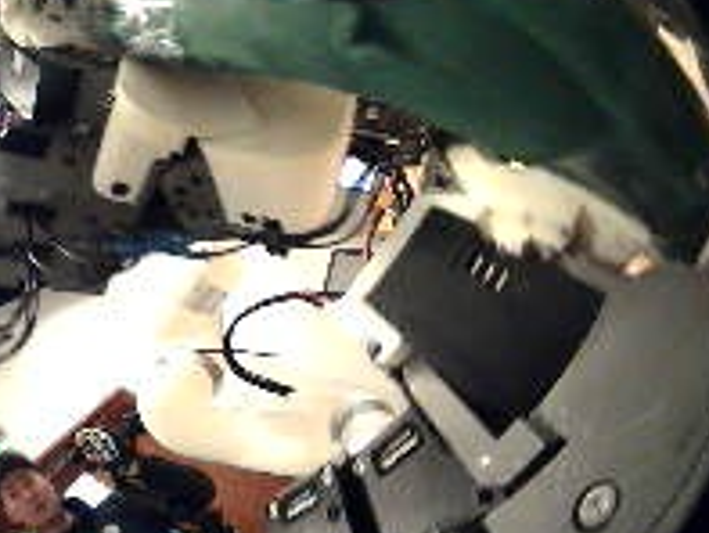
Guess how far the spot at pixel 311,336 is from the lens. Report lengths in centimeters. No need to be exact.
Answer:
It's 207 cm away.
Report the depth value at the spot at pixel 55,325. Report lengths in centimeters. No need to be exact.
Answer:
Close to 139 cm.
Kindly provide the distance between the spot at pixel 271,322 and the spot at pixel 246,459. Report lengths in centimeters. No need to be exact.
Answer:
~187 cm
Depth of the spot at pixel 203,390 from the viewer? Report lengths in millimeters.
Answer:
Around 335 mm.
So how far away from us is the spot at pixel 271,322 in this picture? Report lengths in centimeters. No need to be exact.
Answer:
Close to 211 cm.
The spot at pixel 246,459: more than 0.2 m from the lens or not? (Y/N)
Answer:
Y
